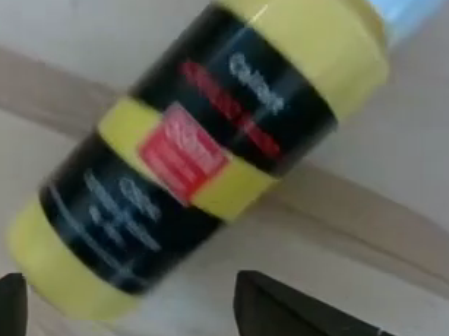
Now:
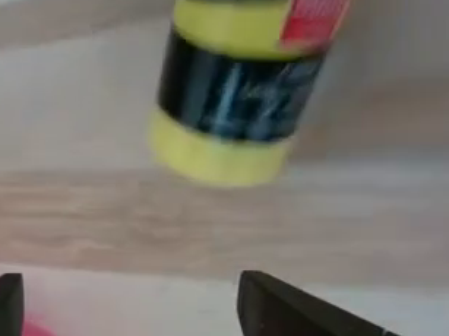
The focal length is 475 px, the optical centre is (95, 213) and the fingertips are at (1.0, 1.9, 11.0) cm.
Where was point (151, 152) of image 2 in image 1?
[6, 247]
